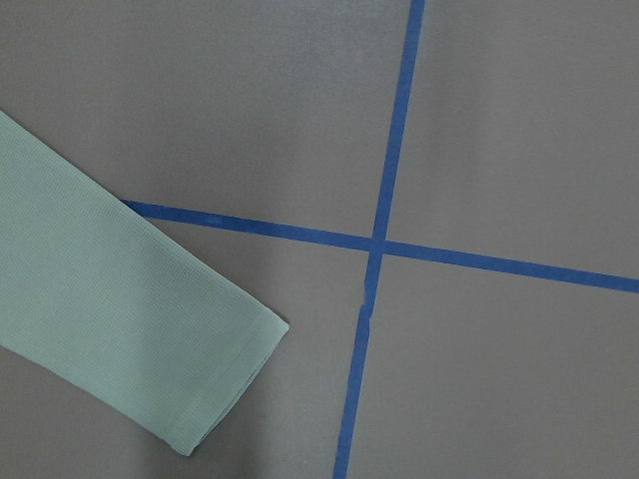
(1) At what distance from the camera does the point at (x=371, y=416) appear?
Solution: 0.344 m
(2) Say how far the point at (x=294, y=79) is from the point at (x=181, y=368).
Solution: 0.227 m
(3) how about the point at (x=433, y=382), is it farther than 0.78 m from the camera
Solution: no
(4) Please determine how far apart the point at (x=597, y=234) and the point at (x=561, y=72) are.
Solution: 0.121 m
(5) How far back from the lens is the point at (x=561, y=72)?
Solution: 0.333 m
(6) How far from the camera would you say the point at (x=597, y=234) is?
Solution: 0.339 m
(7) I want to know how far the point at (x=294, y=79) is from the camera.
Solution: 0.332 m
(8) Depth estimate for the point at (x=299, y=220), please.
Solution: 0.337 m
